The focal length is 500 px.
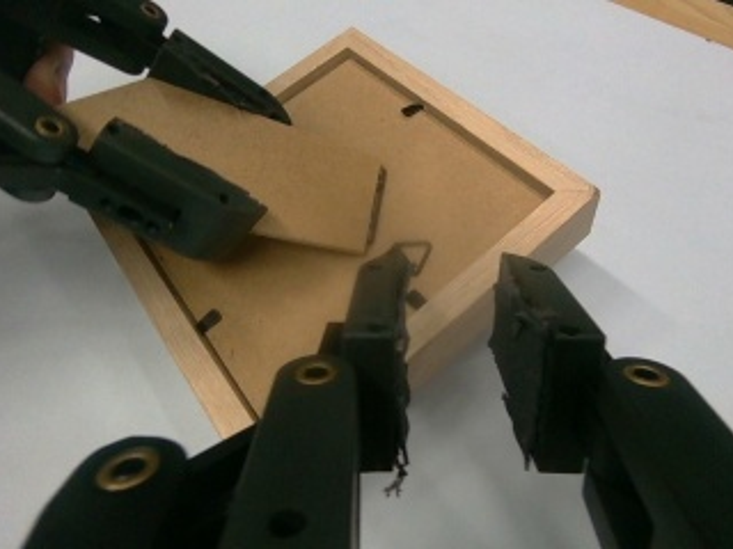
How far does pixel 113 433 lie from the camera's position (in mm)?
157

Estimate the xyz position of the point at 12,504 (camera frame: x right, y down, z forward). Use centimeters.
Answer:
(-9.9, 6.5, 14.7)

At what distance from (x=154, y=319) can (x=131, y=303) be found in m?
0.046

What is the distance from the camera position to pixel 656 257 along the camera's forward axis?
18.1 cm

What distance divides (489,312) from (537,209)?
3.2 cm

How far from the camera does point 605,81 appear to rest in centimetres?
25.1

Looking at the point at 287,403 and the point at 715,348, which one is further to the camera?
the point at 715,348

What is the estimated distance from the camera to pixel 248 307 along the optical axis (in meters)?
0.146

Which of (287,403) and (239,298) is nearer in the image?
(287,403)

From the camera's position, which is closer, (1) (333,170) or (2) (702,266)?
(1) (333,170)

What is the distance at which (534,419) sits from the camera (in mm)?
72

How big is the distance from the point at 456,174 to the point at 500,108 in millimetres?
111

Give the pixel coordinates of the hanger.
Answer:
(411, 255)

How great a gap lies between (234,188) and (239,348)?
0.045 meters

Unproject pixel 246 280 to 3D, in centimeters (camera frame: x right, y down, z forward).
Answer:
(-3.5, 0.2, 15.0)

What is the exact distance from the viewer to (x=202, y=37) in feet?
0.983

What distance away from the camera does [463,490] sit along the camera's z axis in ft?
0.454

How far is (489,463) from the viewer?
0.466 feet
